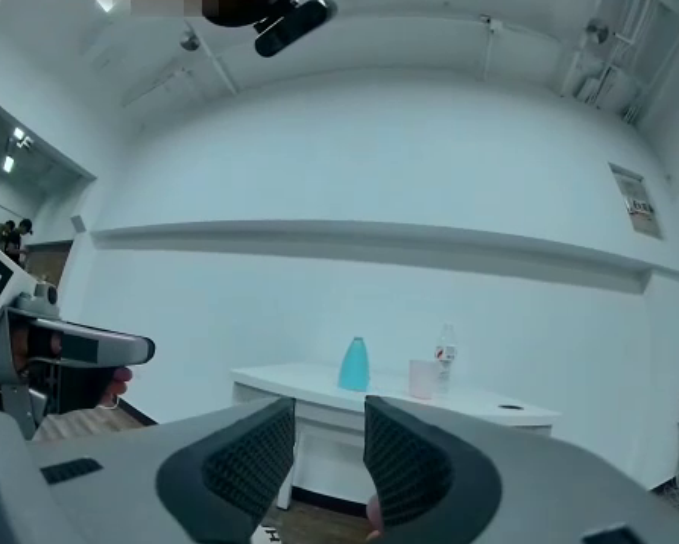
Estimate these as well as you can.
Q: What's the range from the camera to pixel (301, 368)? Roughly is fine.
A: Approximately 32 inches
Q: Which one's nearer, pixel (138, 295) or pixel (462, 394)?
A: Pixel (462, 394)
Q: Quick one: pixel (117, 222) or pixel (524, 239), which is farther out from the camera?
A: Pixel (117, 222)
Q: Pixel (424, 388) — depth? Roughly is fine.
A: Approximately 21 inches
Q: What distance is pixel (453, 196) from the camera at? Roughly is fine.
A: Approximately 44 inches
